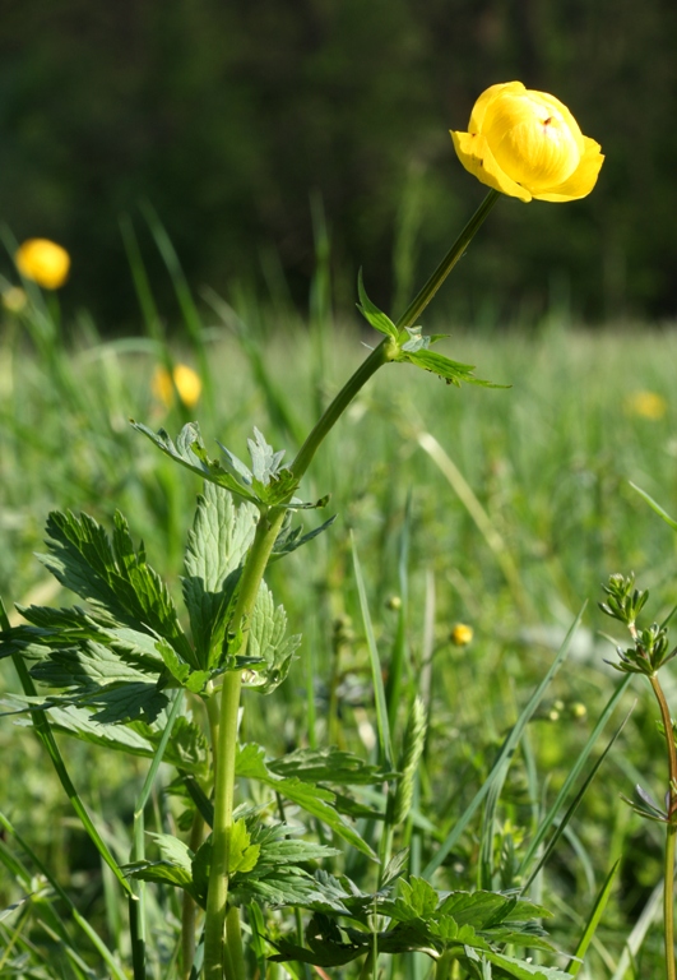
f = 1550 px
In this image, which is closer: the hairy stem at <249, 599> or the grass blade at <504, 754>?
hairy stem

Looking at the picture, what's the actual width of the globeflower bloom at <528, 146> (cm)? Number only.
3

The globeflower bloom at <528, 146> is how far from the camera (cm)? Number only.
35

